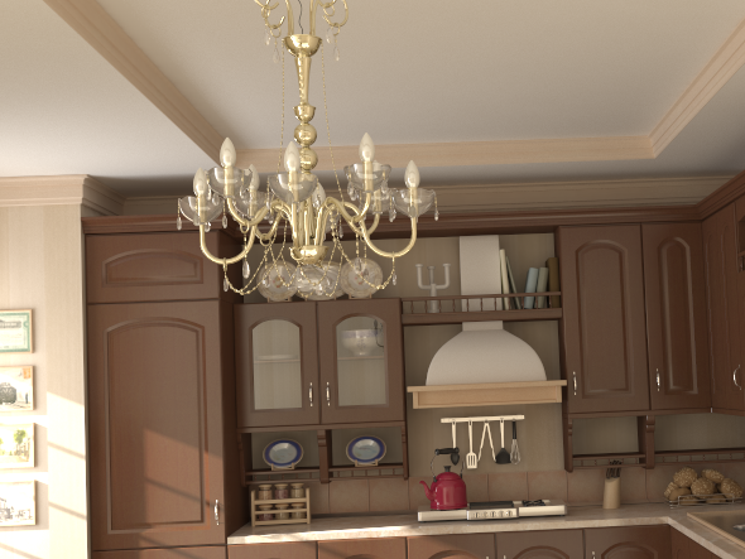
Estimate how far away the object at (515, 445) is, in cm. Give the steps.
Endpoints: (513, 421), (515, 464)
Actual span ≈ 22.0 cm
Span in the image = √((515 − 513)² + (464 − 421)²) = 43 px
Focal length ≈ 1120 px
Distance from the camera = focal length × actual span / span in the image = 1120 × 22.0 / 43 = 573.0 cm
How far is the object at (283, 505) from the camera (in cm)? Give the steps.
Endpoints: (250, 504), (310, 504)
Actual span ≈ 29.3 cm
Span in the image = 310 − 250 = 60 px
Distance from the camera = focal length × actual span / span in the image = 1120 × 29.3 / 60 = 546.9 cm
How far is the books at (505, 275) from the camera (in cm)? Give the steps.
Endpoints: (502, 248), (508, 310)
Actual span ≈ 31.3 cm
Span in the image = √((508 − 502)² + (310 − 248)²) = 62 px
Distance from the camera = focal length × actual span / span in the image = 1120 × 31.3 / 62 = 565.4 cm
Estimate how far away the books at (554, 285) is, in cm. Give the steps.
Endpoints: (551, 257), (556, 308)
Actual span ≈ 26.0 cm
Span in the image = √((556 − 551)² + (308 − 257)²) = 51 px
Distance from the camera = focal length × actual span / span in the image = 1120 × 26.0 / 51 = 571.0 cm
